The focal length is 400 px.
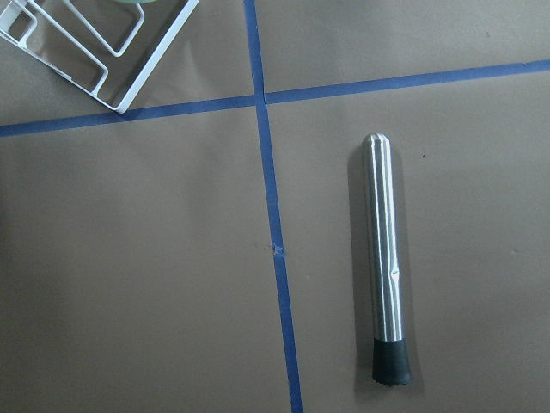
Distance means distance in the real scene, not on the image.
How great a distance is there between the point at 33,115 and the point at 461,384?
0.45 meters

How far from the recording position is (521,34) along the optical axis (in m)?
0.35

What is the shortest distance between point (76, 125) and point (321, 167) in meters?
0.22

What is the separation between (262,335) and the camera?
351 millimetres

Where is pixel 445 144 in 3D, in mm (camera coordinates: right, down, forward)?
(149, -56, 350)

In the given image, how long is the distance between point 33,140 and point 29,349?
0.609ft

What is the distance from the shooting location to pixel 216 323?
35.2cm

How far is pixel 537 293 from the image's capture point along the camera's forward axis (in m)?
0.35

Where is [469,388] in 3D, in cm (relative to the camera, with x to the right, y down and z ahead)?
(17.0, 15.8, 35.0)

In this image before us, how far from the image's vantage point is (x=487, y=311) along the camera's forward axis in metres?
0.35

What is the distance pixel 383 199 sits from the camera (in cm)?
34.0

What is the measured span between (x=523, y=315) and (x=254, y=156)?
0.27 meters

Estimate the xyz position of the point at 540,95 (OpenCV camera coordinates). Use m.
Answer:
(0.233, -0.100, 0.349)

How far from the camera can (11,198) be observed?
0.35m

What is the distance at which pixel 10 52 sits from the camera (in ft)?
1.16

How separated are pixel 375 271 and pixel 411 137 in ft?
0.40

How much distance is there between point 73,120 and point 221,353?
9.57 inches

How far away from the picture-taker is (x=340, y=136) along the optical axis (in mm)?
351
